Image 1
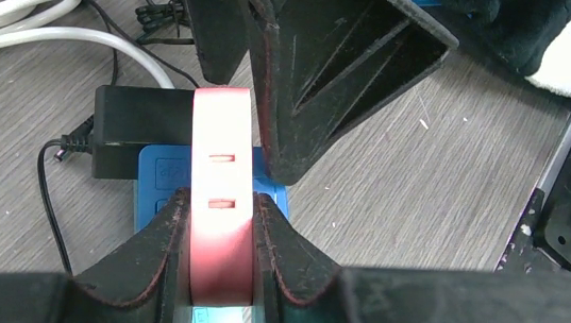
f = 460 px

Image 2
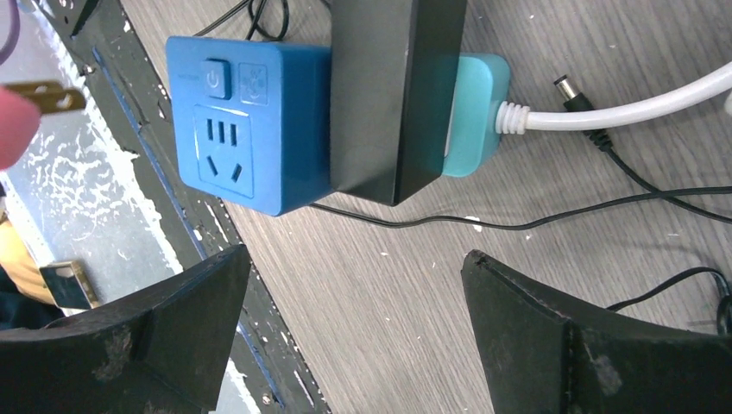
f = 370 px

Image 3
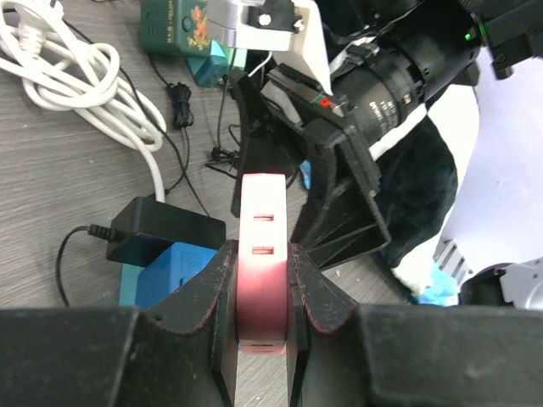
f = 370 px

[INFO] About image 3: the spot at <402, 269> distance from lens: 19.8 inches
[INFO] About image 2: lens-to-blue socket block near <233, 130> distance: 5.2 inches
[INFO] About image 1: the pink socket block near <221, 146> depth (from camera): 4.9 inches
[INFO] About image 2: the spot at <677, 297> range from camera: 6.2 inches
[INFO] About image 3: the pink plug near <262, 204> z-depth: 5.2 inches
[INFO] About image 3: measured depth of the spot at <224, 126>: 17.4 inches
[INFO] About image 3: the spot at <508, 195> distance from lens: 26.7 inches
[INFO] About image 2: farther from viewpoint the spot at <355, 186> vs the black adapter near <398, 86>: The spot at <355, 186>
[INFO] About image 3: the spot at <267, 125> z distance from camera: 11.3 inches
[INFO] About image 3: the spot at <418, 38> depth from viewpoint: 9.0 inches
